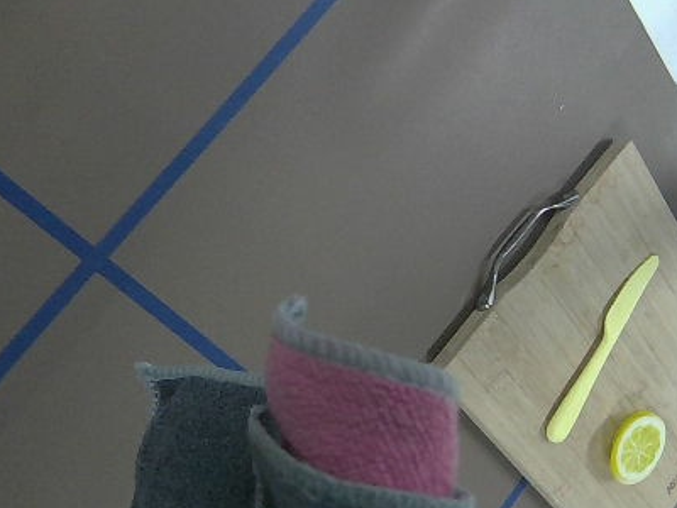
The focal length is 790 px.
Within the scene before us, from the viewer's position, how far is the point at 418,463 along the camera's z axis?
11.7 centimetres

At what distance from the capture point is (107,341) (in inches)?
18.05

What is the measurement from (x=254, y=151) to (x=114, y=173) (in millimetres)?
86

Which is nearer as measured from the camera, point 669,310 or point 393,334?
point 393,334

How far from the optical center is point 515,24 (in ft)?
1.830

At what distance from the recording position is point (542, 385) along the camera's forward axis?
619 millimetres

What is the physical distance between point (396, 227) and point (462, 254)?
6.3 centimetres

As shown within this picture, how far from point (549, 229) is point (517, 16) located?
0.518ft

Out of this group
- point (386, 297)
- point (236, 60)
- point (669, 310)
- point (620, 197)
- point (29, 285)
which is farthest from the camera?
point (669, 310)

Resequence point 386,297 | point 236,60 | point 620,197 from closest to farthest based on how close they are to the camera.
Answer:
point 236,60
point 386,297
point 620,197

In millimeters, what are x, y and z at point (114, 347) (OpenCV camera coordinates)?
(-132, 55, 461)

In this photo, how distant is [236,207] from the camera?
48.2 cm

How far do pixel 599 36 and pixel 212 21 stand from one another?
0.305 m

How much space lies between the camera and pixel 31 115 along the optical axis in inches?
16.39

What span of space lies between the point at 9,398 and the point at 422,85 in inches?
12.67

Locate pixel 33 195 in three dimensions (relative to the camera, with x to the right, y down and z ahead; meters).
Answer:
(-0.164, -0.031, 0.424)

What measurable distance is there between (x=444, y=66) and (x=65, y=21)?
24.5 cm

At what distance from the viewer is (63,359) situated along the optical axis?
448 mm

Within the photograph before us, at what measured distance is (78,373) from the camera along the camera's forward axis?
0.454 metres

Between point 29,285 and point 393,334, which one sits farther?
point 393,334

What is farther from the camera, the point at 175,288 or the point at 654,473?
the point at 654,473

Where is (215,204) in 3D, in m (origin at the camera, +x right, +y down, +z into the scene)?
(-0.074, -0.030, 0.475)

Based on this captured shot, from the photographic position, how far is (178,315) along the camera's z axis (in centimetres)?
47.7
